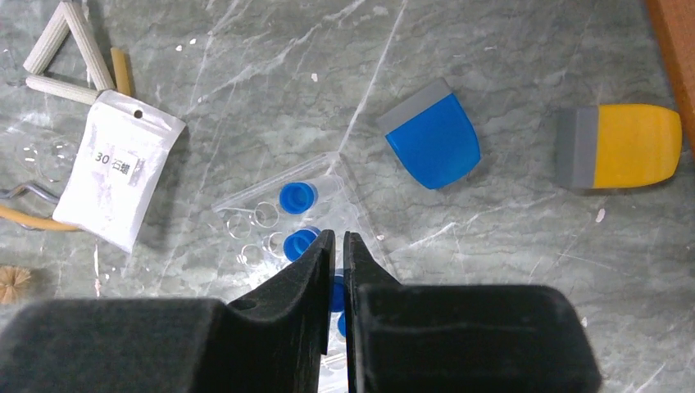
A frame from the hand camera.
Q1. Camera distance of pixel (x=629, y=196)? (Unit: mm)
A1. 202 mm

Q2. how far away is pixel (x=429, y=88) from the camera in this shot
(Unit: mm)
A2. 189 mm

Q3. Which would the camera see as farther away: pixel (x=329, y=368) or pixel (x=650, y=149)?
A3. pixel (x=329, y=368)

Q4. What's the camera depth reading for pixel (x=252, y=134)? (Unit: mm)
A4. 231 mm

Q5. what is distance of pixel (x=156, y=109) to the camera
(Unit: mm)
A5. 234 mm

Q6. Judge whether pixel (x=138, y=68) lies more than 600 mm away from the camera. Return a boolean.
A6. false

